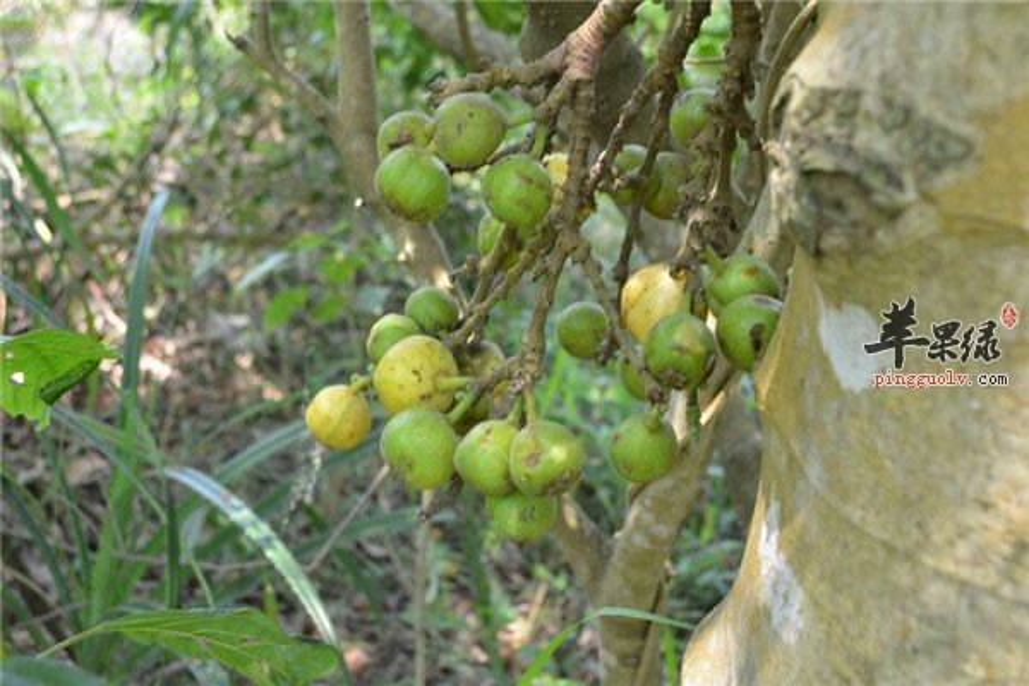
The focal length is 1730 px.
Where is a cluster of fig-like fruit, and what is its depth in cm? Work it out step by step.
Location: (450, 373)
Endpoints: (388, 462), (707, 95)
Size in pixels = √((707 - 388)² + (462 - 95)²) = 486 px
Actual size ≈ 17.6 cm
Depth = focal length · actual size / size in pixels = 1730 · 17.6 / 486 = 62.7 cm
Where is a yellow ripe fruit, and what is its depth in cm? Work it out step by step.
Location: (415, 374)
Endpoints: (376, 393), (453, 357)
Size in pixels = √((453 - 376)² + (393 - 357)²) = 85 px
Actual size ≈ 3.1 cm
Depth = focal length · actual size / size in pixels = 1730 · 3.1 / 85 = 63.1 cm
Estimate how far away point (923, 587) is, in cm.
50.3
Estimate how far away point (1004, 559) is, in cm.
48.9
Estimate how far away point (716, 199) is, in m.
0.642
